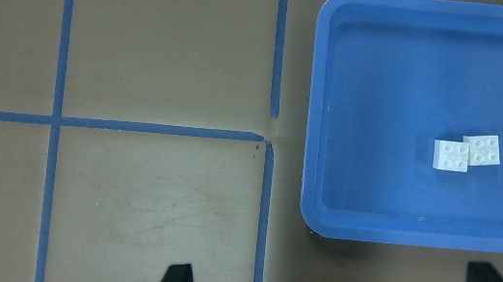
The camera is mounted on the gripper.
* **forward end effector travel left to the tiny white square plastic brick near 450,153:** 327 mm.
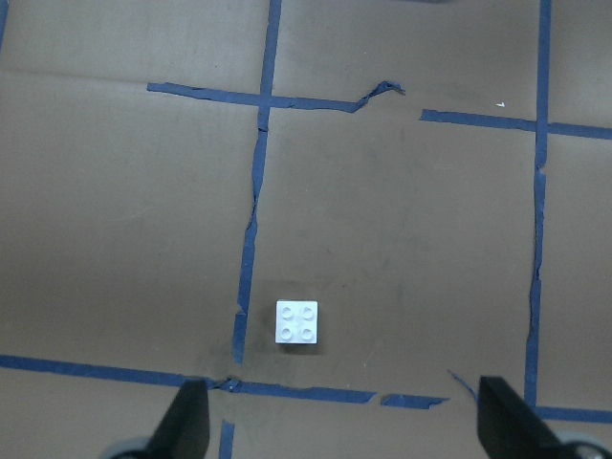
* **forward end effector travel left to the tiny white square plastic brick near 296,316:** 181 mm.
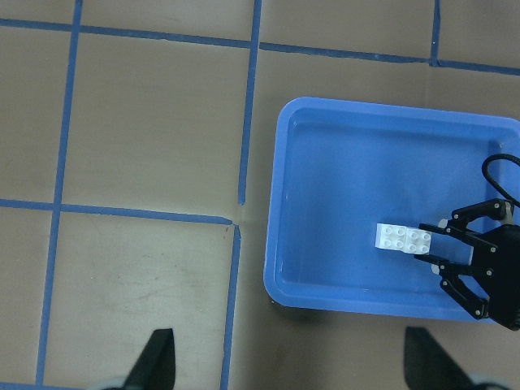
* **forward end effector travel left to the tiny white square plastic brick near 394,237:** 326 mm.
